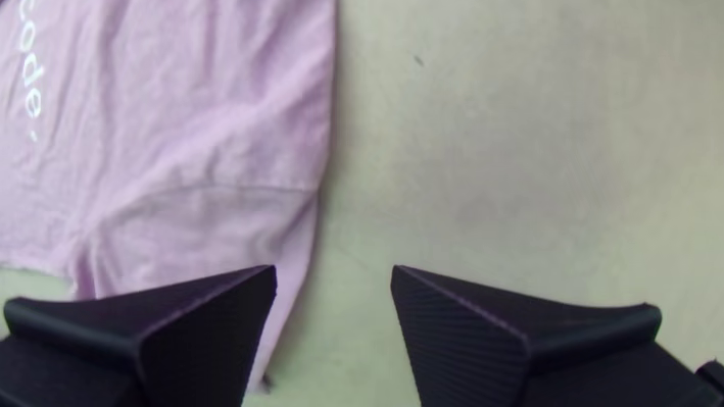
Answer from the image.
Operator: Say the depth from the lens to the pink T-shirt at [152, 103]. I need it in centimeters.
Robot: 13.2 cm
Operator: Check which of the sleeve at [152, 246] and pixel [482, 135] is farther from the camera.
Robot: The sleeve at [152, 246]
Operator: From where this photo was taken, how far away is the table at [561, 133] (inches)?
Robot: 4.6 in
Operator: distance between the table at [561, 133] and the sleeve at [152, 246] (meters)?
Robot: 0.196 m
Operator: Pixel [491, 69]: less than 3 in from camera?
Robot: No
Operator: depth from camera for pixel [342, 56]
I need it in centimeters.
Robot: 11.8 cm
